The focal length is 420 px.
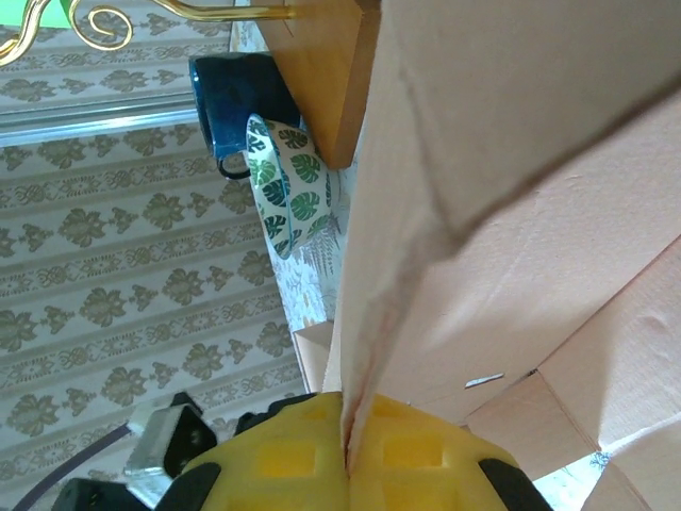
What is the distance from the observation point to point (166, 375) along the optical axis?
0.734m

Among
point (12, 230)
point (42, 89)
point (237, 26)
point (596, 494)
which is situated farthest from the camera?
point (12, 230)

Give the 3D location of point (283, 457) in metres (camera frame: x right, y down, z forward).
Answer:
(-0.010, 0.035, 0.071)

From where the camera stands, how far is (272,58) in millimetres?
370

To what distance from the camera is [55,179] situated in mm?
702

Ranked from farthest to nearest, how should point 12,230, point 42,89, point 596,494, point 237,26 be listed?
point 12,230
point 42,89
point 237,26
point 596,494

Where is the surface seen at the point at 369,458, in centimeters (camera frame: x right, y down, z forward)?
(0.4, 3.2, 6.4)

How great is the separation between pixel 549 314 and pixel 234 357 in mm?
716

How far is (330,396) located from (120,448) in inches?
30.66

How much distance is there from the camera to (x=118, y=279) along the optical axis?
722mm

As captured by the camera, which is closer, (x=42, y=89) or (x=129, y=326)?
(x=42, y=89)

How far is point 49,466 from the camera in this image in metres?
0.668

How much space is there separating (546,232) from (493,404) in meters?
0.115

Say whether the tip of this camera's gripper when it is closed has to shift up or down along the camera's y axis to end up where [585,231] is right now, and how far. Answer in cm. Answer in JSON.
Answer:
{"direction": "up", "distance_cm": 4.1}

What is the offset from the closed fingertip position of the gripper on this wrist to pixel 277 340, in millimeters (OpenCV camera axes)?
(-129, 128, 706)

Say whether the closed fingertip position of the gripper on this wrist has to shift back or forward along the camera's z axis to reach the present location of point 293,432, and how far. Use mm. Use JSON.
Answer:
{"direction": "back", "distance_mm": 21}

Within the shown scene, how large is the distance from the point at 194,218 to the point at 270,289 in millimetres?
194

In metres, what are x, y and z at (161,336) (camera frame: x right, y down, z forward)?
(-0.325, 0.146, 0.737)

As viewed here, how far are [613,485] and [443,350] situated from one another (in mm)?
93

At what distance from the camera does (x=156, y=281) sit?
0.742m

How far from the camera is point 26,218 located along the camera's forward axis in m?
0.684

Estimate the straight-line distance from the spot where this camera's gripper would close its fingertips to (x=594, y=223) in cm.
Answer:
7.2

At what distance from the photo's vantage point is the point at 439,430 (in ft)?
0.234

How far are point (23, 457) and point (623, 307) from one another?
0.856m

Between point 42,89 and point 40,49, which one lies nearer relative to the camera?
point 40,49

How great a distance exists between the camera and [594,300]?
132 millimetres

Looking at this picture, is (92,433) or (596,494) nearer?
(596,494)
